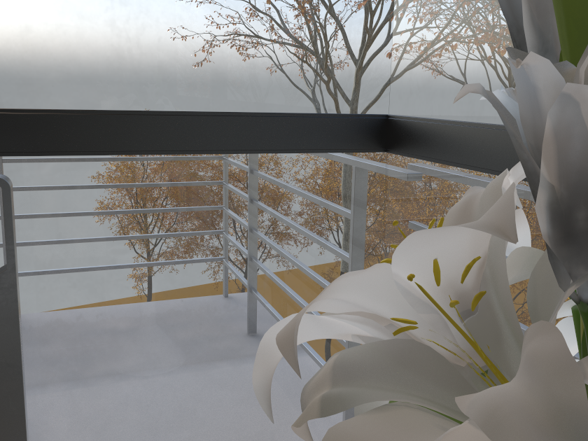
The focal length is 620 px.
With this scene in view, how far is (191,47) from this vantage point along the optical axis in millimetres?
3858

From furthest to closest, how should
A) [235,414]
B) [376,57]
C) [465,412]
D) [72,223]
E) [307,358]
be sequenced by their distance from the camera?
1. [307,358]
2. [235,414]
3. [376,57]
4. [72,223]
5. [465,412]

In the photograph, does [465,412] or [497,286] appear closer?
[465,412]

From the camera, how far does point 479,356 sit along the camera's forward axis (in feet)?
1.09

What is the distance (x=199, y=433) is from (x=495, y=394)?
242 inches

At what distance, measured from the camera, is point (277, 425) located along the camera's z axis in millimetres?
6218

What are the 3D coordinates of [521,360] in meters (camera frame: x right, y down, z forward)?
(0.09, 0.05, 0.23)

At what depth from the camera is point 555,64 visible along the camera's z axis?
0.80ft

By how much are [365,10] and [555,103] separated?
22.3m

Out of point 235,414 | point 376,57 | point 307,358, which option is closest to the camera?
point 376,57

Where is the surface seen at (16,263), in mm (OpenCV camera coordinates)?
(-448, 69, 1025)

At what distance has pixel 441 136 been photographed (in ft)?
4.28

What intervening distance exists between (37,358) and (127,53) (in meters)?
3.69

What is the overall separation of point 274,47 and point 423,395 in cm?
397

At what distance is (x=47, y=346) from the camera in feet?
20.5

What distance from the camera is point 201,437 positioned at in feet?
19.5

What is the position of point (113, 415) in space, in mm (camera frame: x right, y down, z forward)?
(-1654, 1791, 5810)

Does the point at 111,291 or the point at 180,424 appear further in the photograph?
the point at 180,424

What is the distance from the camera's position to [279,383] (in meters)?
6.66

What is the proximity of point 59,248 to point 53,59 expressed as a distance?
104 cm

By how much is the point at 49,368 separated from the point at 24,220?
314 cm

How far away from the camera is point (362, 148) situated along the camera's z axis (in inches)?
59.7

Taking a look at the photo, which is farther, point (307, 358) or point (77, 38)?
point (307, 358)
